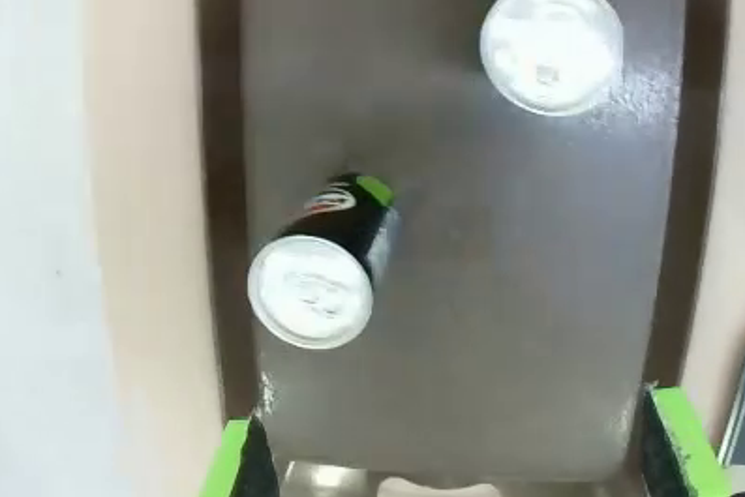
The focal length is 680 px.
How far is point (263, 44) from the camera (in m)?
0.37
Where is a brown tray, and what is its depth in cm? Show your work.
Pixel: (537, 291)
Endpoints: (205, 194), (708, 194)
Apparent size = 708 - 205 = 503 px
Real size ≈ 28.4 cm
Depth = focal length · real size / apparent size = 680 · 28.4 / 503 = 38.4 cm
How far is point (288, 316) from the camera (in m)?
0.29
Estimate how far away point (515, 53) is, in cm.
24.4
